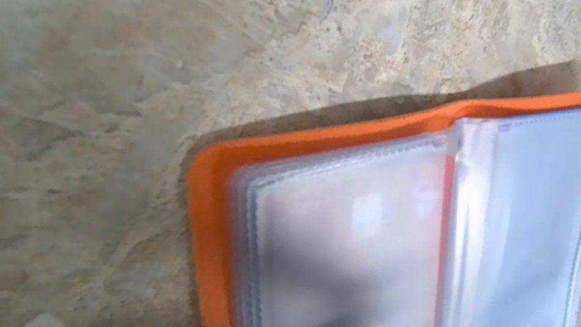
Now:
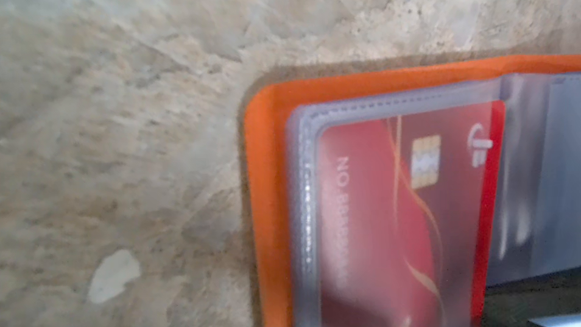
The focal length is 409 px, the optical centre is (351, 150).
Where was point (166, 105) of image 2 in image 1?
[64, 172]
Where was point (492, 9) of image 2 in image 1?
[424, 9]
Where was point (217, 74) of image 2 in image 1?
[115, 132]
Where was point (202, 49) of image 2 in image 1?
[94, 111]
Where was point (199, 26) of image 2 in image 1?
[86, 89]
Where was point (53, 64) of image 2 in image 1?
out of view
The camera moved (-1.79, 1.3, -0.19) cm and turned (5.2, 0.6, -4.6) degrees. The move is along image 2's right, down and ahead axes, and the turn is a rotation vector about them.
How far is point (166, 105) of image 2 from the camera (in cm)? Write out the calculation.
Same point in image 1: (64, 172)
Lens distortion: small
Corrected for the turn = (64, 172) rotated by (-5.2, -0.6, 4.6) degrees = (53, 186)
Shift in x = 53 - 166 = -113 px
Pixels from centre = 53 - 351 = -298 px
Depth = (focal length × move right - pixels from centre × move ahead) / shift = (409 × (-1.79) - (-298) × (-0.19)) / (-113) = (-732.11 - 56.62) / (-113) = -788.73 / (-113) = 7.0 cm
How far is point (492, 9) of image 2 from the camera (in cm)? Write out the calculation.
Same point in image 1: (424, 9)
Lens distortion: small, but non-square pixels can throw off triangulation
Depth ≈ 10.9 cm
